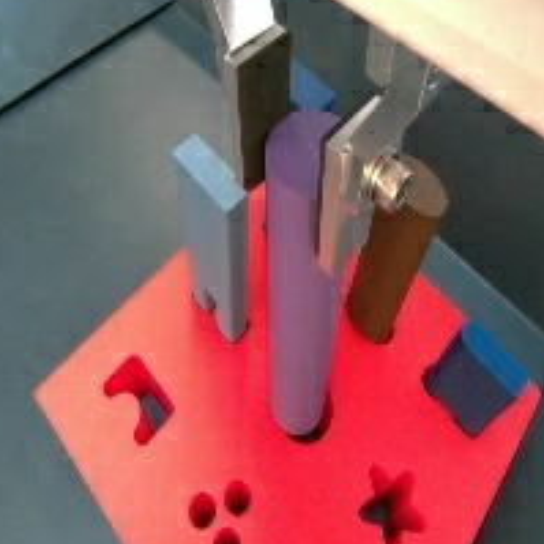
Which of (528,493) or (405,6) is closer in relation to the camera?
(405,6)

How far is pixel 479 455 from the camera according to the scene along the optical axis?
0.840 feet

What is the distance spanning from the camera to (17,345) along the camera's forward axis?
1.067 ft

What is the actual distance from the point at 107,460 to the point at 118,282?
5.37 inches

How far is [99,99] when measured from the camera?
1.451 feet

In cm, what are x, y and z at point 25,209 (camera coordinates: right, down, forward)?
(-21.7, -4.2, 37.9)

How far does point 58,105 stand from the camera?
43.6 cm

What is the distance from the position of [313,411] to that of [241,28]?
0.156m

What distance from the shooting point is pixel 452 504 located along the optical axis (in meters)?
0.243

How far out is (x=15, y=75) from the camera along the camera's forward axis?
0.428 m

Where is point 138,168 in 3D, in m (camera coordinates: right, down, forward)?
(-0.126, -0.073, 0.407)

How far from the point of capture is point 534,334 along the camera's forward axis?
35.2 cm

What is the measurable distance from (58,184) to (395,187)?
1.211ft

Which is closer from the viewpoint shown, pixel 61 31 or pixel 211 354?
pixel 211 354

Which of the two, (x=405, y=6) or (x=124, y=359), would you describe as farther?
(x=124, y=359)

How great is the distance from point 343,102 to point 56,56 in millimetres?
298

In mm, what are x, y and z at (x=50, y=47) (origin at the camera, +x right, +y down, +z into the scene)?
(-228, -173, 444)

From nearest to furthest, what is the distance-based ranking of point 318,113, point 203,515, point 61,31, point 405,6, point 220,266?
1. point 405,6
2. point 318,113
3. point 220,266
4. point 203,515
5. point 61,31

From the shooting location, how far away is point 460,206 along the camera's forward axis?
1.187 ft

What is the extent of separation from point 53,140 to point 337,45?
28.0 cm

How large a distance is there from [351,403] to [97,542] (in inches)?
6.94

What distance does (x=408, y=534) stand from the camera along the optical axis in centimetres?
23.5

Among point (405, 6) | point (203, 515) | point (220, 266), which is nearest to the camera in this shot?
point (405, 6)
